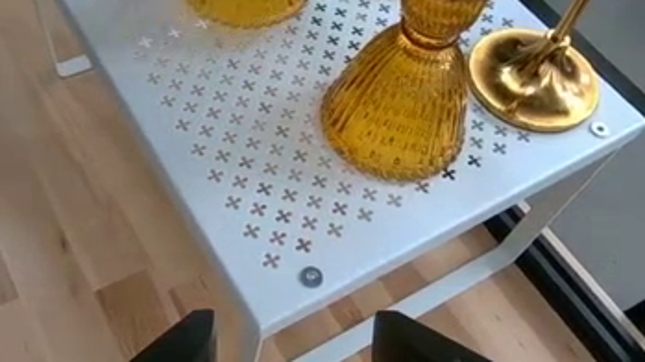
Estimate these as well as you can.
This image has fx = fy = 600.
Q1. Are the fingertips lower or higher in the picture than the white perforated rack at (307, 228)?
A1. In the picture, the fingertips appear lower than the white perforated rack at (307, 228).

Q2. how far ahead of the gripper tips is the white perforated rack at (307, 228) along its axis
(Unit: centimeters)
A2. 14.8 cm forward.

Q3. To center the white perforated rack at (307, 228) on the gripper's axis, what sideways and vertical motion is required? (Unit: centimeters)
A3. The alignment correction needed for the white perforated rack at (307, 228) in the end effector's frame is 1.4 cm right and 3.4 cm down.

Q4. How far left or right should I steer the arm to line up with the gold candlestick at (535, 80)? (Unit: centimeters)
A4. Roughly 12.8 cm right for the gold candlestick at (535, 80).

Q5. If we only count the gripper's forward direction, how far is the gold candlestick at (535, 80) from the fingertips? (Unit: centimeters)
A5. Still 20.5 cm.

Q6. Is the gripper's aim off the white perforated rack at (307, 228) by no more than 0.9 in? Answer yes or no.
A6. no

